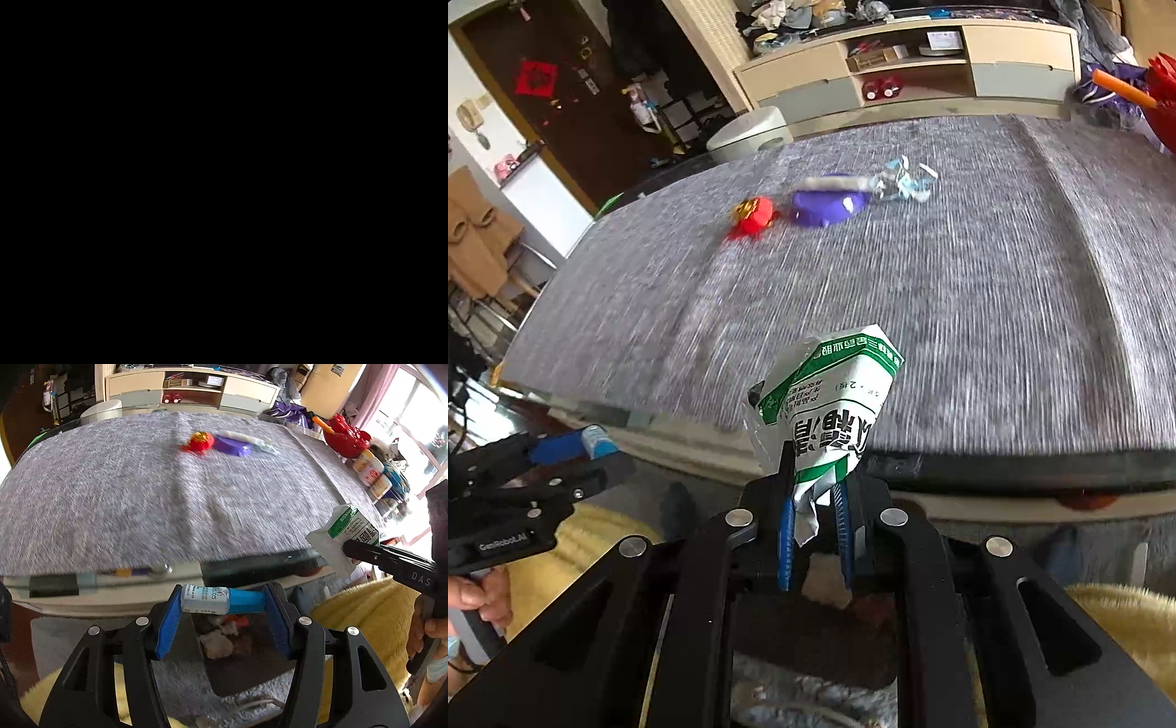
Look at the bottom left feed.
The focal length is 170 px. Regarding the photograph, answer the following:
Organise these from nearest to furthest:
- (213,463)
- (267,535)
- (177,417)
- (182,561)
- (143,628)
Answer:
(143,628), (182,561), (267,535), (213,463), (177,417)

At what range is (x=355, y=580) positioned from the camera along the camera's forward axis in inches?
27.68

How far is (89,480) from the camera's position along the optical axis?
0.173 meters

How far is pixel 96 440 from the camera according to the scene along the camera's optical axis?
221 millimetres

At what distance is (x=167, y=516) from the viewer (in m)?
0.173

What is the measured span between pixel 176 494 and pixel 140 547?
76 mm

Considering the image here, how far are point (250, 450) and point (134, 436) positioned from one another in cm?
21.9

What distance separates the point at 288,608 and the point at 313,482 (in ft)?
0.945

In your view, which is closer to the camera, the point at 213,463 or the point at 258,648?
the point at 213,463

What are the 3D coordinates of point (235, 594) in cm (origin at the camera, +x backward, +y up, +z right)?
(-10.8, -3.2, 0.7)

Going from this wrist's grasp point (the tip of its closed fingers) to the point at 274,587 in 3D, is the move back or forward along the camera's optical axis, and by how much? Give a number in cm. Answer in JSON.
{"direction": "back", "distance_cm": 2.5}

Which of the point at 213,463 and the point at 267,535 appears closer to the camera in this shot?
the point at 267,535

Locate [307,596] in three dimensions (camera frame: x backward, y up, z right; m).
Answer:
(-0.586, -0.201, 0.319)

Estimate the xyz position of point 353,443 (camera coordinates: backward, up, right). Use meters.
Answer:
(-0.393, 0.350, 0.444)

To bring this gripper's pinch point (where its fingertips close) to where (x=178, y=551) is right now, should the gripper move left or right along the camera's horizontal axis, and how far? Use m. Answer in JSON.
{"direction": "left", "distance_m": 0.043}

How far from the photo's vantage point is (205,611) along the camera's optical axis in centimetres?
10.6

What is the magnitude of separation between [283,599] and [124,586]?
11.21 inches

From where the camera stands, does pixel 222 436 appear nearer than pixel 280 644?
No

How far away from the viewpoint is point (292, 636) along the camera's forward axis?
0.064 meters

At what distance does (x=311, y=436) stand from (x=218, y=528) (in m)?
0.576

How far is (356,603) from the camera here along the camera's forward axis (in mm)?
275

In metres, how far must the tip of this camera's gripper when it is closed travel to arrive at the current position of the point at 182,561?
0.048

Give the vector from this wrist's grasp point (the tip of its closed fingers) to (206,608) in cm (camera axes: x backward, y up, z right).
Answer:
(2.6, -0.6, -1.1)

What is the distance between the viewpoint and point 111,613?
37.4 centimetres

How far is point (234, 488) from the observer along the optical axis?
0.715ft

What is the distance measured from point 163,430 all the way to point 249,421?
0.238m

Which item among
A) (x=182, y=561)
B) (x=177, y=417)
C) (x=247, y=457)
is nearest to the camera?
(x=182, y=561)
